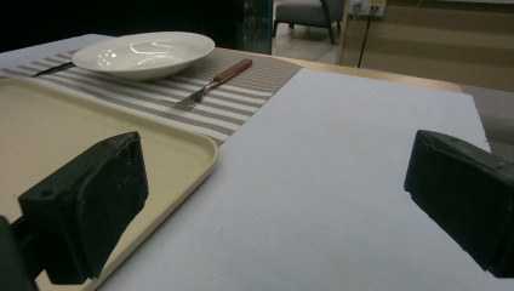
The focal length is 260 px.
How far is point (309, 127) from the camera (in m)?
0.287
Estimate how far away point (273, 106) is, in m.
0.331
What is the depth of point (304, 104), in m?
0.332
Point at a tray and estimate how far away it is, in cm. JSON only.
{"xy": [56, 121], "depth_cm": 29.6}
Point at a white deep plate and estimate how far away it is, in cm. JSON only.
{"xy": [144, 57], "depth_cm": 46.9}
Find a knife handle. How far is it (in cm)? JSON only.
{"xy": [243, 64], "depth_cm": 43.1}
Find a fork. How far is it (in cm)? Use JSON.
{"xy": [192, 100], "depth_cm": 34.4}
